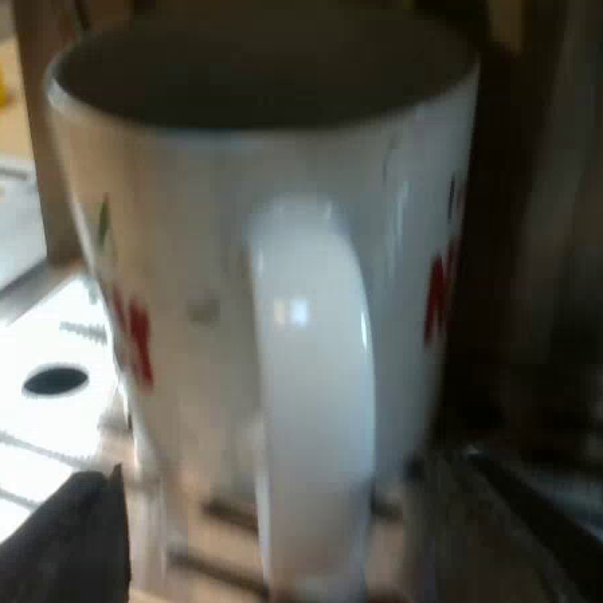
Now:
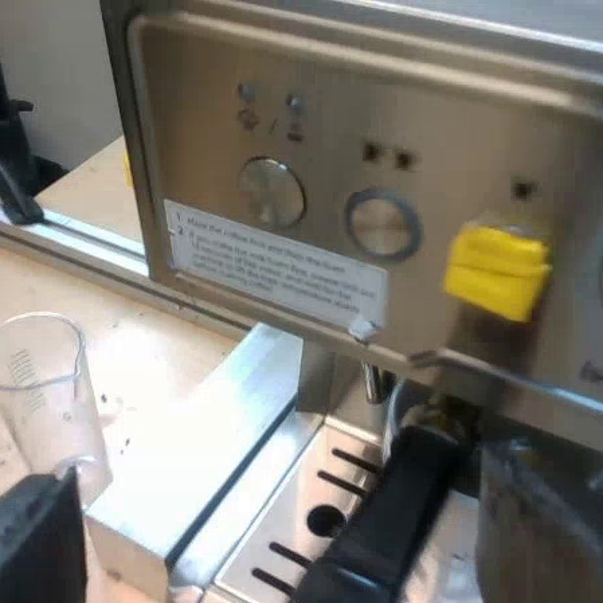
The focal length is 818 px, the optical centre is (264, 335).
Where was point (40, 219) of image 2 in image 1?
out of view
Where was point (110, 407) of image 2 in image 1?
out of view
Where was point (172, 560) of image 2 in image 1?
out of view
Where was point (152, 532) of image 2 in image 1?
out of view
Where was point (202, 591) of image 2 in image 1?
out of view
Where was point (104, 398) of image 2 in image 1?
out of view
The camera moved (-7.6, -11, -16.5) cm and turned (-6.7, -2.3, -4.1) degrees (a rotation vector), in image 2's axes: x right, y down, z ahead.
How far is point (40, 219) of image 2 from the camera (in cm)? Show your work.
In image 1: out of view, so can't triangulate
Estimated depth ≈ 65.0 cm
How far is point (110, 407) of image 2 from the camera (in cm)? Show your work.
In image 1: out of view, so can't triangulate
Estimated depth ≈ 53.6 cm
